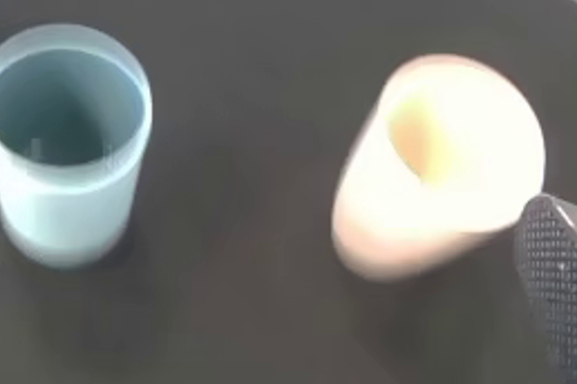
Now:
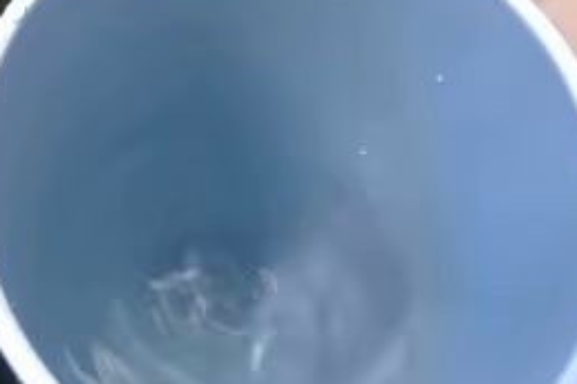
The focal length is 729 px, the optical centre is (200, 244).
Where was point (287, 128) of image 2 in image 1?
out of view
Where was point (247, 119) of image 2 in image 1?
out of view
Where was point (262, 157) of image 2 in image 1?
out of view
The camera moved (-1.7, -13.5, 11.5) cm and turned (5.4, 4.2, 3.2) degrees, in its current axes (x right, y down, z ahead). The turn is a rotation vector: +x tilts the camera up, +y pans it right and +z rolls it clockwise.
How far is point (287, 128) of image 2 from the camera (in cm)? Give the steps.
Match in image 1: out of view, so can't triangulate
Depth ≈ 12.6 cm
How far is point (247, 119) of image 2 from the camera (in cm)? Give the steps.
Match in image 1: out of view, so can't triangulate
Depth ≈ 12.5 cm
